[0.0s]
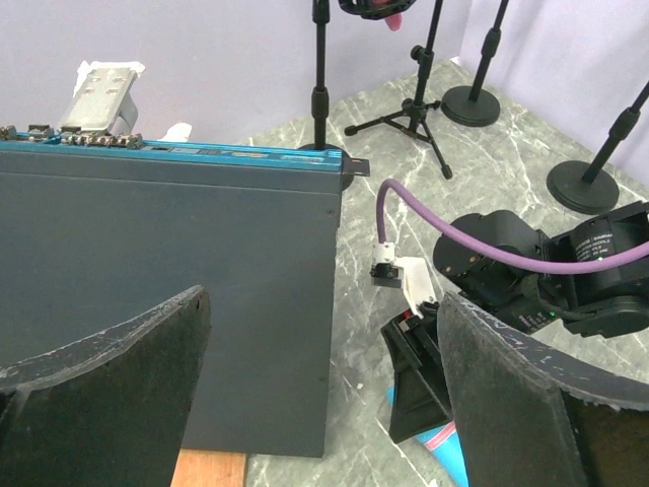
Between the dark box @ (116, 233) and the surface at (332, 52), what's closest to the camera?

the dark box @ (116, 233)

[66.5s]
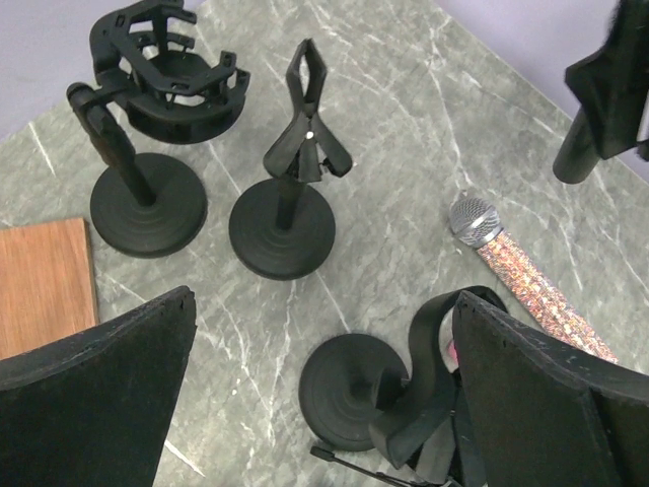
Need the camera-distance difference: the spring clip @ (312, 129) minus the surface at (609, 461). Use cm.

18.9 centimeters

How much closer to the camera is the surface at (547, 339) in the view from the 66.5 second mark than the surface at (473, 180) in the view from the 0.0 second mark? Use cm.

60.3 centimeters

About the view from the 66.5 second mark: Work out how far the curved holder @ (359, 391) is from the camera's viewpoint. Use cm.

40.9 centimeters

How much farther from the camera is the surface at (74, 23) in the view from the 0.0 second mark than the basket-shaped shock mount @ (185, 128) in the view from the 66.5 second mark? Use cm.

20.9 centimeters

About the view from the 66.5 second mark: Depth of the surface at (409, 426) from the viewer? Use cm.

20.2 centimeters

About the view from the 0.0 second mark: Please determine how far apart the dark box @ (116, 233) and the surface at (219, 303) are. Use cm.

9.3 centimeters

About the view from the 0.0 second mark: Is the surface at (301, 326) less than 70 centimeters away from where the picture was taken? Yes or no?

yes

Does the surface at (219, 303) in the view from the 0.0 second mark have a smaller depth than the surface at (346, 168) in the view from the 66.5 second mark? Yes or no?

no

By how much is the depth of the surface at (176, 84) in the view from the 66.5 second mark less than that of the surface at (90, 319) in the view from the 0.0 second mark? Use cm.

8.6 centimeters

